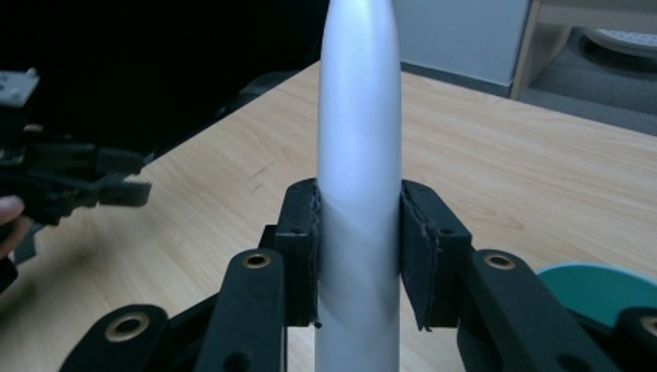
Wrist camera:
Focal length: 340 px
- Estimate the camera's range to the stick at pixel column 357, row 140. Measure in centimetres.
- About 9.0 cm from the camera.
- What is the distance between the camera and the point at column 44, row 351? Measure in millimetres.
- Its depth is about 282 mm.
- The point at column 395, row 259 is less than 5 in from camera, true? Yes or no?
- Yes.
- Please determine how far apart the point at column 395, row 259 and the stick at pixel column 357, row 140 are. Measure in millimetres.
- My estimate is 35 mm.
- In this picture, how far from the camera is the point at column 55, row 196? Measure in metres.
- Roughly 0.256 m.
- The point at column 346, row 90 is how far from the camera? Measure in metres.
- I'd estimate 0.090 m.
